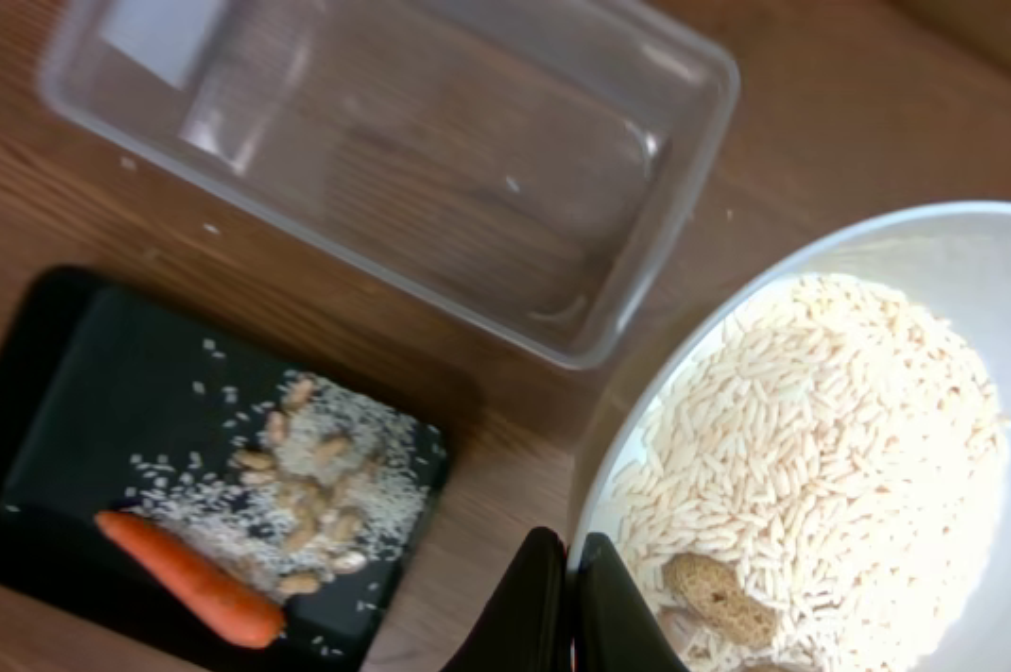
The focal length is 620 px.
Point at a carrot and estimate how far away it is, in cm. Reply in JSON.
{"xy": [223, 603], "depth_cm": 37.3}
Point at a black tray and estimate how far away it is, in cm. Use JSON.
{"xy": [85, 399], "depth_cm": 39.2}
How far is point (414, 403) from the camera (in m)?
0.406
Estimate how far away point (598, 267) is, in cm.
41.4
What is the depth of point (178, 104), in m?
0.400
